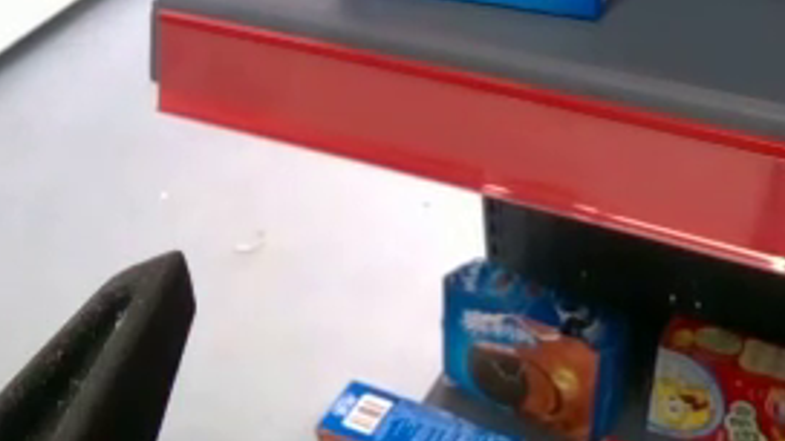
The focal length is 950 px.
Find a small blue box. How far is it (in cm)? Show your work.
Pixel: (532, 344)
Edges: (445, 314), (620, 391)
Size in pixels = sqrt((620 - 445)**2 + (391 - 314)**2) = 191 px
Physical size ~ 13.7 cm
Distance = focal length * physical size / size in pixels = 950 * 13.7 / 191 = 68.1 cm
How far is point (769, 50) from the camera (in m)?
0.318
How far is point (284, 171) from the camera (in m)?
1.791
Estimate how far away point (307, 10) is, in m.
0.349
